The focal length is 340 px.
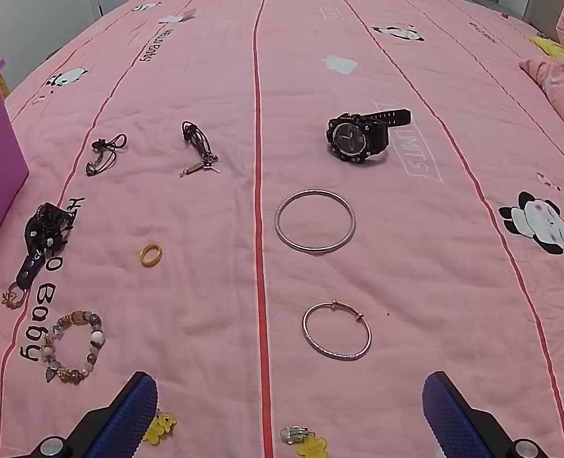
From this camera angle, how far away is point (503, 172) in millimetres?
361

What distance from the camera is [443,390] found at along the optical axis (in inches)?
3.50

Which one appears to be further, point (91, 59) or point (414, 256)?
point (91, 59)

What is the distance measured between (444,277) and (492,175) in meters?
0.187

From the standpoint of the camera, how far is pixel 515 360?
8.32 inches

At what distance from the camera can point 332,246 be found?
11.22 inches

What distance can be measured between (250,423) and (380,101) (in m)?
0.436

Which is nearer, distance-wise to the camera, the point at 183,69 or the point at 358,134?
the point at 358,134

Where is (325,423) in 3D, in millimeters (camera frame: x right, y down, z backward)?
(29, 128, -193)

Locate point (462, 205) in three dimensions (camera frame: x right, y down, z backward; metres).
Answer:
(0.190, -0.032, -0.320)

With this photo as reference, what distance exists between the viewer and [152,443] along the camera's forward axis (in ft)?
0.600

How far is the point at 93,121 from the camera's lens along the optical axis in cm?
44.1

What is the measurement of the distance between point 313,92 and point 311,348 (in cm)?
36.8

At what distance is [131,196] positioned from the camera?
0.335 metres

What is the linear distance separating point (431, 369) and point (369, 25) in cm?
77.4

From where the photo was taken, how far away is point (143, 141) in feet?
1.299

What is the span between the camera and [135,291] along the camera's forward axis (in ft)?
0.861

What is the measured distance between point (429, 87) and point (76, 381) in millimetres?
614

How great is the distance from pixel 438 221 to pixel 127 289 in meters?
0.296

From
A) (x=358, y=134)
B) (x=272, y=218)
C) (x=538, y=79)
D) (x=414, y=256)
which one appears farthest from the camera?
(x=538, y=79)

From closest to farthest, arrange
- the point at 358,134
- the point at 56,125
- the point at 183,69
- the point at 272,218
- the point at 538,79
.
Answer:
the point at 272,218 → the point at 358,134 → the point at 56,125 → the point at 183,69 → the point at 538,79

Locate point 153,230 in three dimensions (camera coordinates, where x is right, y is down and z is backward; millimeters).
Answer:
(-122, -2, -304)

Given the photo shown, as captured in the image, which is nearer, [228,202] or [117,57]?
[228,202]
